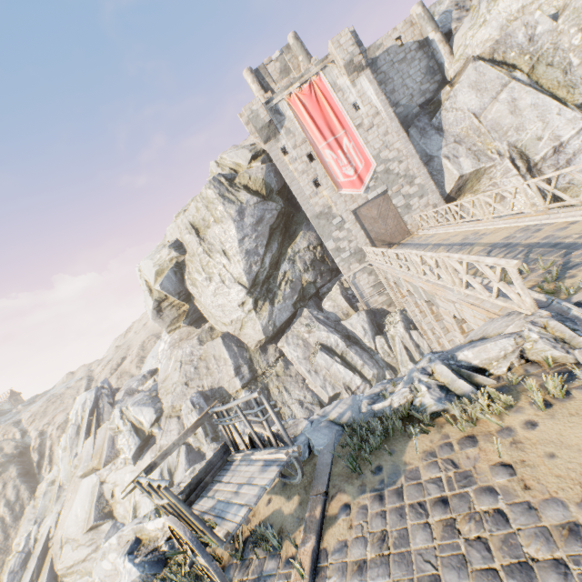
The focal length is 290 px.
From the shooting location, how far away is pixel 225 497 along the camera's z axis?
412cm

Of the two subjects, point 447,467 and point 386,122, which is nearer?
point 447,467

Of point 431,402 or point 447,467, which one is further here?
point 431,402

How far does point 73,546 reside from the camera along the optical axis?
2241 centimetres

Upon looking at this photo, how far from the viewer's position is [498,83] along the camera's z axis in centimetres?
1948

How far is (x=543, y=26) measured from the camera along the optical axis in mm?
18406

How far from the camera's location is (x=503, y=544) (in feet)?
8.59

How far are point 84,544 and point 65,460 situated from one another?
10010mm

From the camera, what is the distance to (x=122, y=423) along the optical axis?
25469 millimetres

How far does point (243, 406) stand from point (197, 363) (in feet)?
21.9

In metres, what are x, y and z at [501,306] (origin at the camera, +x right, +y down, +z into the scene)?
(4.21, 0.32, 5.82)

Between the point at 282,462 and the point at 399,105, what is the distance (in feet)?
90.5

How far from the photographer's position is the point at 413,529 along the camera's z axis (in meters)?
3.16

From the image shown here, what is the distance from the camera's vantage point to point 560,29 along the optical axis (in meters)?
17.8

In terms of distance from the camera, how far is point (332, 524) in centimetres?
379

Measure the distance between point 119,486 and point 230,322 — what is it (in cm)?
1566

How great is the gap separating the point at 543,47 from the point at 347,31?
12416 mm

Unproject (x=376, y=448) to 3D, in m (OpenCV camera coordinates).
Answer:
(1.32, 2.45, 4.52)

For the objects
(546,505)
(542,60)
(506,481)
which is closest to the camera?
(546,505)

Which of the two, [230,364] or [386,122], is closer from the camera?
[386,122]

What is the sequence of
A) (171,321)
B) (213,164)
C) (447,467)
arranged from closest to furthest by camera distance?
(447,467) → (213,164) → (171,321)

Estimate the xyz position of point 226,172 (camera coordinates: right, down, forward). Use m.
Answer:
(-5.89, -10.91, 26.75)

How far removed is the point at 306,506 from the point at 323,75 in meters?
25.2
